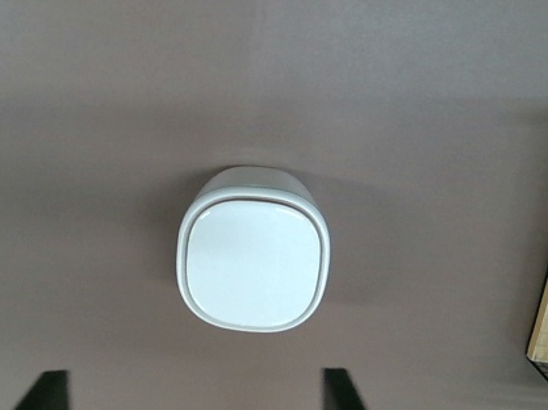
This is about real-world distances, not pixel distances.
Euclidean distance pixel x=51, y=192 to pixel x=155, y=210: 121 millimetres
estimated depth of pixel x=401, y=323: 602 millimetres
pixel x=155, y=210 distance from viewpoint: 564 millimetres
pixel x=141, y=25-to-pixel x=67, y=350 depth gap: 103 millimetres
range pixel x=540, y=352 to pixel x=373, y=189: 264 millimetres
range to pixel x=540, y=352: 588 millimetres
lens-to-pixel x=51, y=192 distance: 558 millimetres
